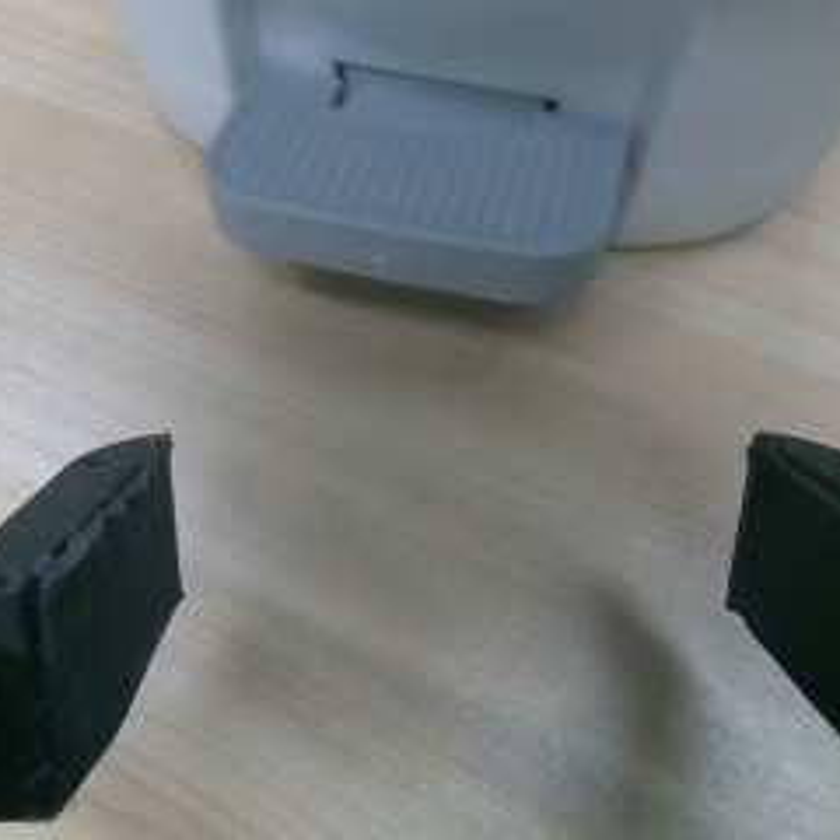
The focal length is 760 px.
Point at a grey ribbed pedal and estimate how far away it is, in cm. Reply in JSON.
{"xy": [404, 180], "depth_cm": 12.5}
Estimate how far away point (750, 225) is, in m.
0.17
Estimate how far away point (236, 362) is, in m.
0.14
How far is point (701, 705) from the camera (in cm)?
11.4
